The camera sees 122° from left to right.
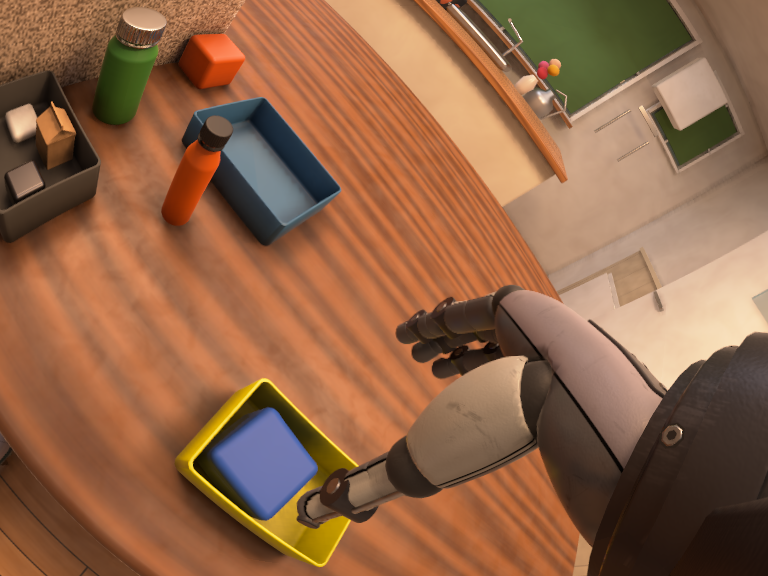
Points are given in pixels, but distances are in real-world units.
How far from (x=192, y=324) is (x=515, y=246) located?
93.4 centimetres

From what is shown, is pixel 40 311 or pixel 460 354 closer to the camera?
pixel 460 354

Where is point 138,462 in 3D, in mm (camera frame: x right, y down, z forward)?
(-197, 140, 218)

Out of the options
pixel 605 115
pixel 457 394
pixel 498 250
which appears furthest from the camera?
pixel 605 115

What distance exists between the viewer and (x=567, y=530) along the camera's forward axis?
0.61 m

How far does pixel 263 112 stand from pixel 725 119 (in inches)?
154.99

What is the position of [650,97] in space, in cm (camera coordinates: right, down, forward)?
(247.0, -176.6, 235.9)

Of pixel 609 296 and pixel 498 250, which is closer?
pixel 498 250

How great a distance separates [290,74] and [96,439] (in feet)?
2.16

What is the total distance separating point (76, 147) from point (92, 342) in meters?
0.20

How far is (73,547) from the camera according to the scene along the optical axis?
47.6cm

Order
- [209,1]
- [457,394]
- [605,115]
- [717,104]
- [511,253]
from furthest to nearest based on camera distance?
[605,115]
[717,104]
[511,253]
[209,1]
[457,394]

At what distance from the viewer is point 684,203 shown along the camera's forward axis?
105.37 inches

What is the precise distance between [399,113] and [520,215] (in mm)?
3076

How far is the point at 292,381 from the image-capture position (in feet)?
1.17

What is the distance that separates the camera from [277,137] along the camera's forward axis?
1.503ft

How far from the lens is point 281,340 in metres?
0.37

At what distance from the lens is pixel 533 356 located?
0.267 feet

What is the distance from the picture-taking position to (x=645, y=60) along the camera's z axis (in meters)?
2.15

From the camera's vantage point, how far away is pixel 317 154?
1.781 ft

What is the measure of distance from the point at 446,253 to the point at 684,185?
3563mm

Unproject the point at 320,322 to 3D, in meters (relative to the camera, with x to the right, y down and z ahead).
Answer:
(-0.074, 0.040, 0.414)

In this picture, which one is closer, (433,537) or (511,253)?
(433,537)
